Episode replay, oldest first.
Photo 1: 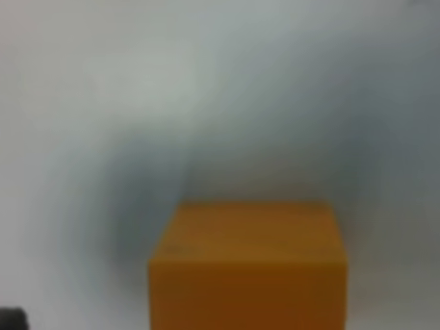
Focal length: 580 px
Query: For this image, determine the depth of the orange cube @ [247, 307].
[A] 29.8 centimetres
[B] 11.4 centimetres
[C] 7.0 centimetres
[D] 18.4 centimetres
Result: [B]
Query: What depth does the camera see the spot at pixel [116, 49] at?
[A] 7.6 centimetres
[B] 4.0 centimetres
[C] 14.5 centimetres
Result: [C]
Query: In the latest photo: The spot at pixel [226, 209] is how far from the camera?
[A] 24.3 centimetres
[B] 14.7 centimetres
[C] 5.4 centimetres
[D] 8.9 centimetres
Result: [B]
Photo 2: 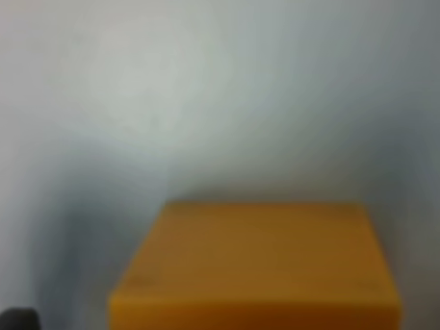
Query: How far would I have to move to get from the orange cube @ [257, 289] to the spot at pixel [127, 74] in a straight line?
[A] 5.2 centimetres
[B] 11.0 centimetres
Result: [A]
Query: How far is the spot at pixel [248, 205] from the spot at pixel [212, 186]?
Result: 0.8 centimetres
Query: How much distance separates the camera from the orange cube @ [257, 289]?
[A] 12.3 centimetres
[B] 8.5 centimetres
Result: [B]
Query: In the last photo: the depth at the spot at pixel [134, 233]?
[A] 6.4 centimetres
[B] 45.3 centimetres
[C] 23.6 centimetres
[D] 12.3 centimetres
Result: [D]
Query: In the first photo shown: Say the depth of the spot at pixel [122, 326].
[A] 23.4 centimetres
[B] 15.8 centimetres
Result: [B]
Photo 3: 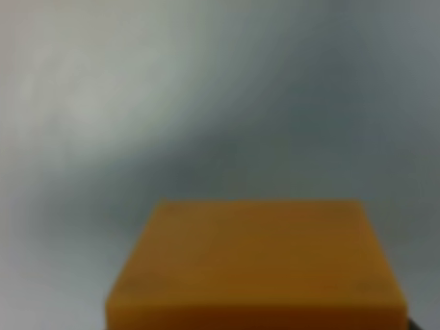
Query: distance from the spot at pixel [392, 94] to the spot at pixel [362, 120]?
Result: 1.0 centimetres
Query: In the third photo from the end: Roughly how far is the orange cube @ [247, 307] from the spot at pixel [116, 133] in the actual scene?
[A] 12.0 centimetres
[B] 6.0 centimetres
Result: [B]
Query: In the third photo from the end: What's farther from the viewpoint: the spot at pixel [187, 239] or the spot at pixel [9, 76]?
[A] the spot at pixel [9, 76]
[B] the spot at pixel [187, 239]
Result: [A]
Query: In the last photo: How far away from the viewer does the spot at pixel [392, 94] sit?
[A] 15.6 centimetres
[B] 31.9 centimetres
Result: [A]
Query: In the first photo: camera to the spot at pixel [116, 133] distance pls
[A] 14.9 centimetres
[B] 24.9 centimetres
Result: [A]
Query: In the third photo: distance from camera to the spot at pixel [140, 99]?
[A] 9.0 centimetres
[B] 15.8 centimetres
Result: [B]
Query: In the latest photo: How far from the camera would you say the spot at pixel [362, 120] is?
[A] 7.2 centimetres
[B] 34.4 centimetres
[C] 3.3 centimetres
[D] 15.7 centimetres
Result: [D]
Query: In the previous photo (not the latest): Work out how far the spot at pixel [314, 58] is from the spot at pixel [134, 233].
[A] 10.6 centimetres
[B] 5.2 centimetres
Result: [B]
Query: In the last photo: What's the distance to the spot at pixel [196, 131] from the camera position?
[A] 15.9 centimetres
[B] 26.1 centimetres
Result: [A]
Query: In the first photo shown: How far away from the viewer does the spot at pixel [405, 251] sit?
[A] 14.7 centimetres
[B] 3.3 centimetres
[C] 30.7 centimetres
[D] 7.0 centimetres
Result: [A]
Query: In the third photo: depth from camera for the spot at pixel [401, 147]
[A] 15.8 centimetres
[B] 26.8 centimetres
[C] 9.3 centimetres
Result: [A]
